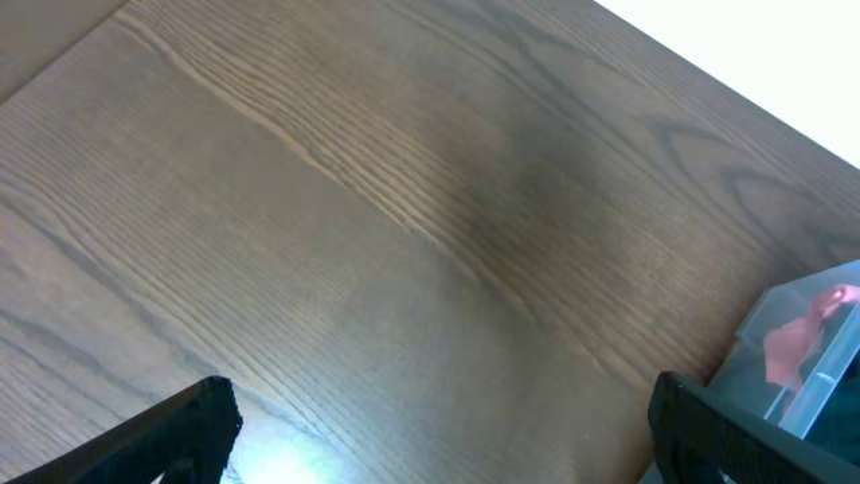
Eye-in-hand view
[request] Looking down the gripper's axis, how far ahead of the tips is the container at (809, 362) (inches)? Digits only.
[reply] 5.8
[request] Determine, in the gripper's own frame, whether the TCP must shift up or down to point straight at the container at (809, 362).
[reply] down
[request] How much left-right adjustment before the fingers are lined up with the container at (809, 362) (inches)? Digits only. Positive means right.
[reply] 9.7
